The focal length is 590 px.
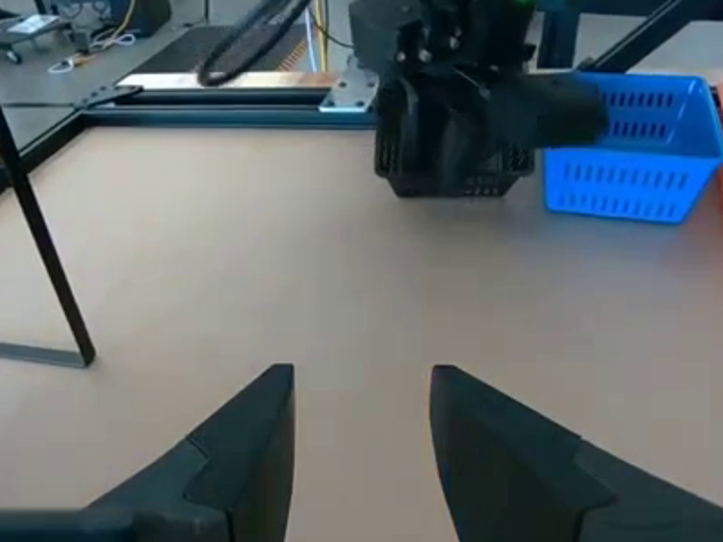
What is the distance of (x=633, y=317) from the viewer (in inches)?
13.91

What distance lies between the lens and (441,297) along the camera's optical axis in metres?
0.377

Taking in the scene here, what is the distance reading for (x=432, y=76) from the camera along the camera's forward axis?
0.347 metres

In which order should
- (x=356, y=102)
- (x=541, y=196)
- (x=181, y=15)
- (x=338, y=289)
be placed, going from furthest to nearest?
(x=181, y=15), (x=356, y=102), (x=541, y=196), (x=338, y=289)

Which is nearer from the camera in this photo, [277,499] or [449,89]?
[277,499]

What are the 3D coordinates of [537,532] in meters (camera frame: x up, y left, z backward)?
(-0.030, -0.020, -0.067)

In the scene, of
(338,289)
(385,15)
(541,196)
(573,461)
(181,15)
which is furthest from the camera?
(181,15)

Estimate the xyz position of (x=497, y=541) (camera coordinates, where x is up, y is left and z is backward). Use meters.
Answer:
(-0.036, -0.018, -0.078)

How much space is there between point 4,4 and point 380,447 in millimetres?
5021

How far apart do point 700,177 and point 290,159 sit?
322 millimetres

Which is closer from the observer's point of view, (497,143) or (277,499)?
(277,499)

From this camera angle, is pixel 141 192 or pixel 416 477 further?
pixel 141 192

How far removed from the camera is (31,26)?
3.778 metres

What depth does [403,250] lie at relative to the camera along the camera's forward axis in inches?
16.50

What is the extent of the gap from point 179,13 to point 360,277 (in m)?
4.426

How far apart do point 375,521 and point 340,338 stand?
11.8 centimetres

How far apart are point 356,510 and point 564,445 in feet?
0.684

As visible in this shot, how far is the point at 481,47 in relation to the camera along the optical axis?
1.104ft

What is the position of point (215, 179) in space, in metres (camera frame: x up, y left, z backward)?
(0.082, 0.132, -0.522)

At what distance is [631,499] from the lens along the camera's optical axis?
2.42 inches

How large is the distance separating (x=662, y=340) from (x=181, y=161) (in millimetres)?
427

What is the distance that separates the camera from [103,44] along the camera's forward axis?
12.255 feet

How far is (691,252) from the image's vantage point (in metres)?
0.401
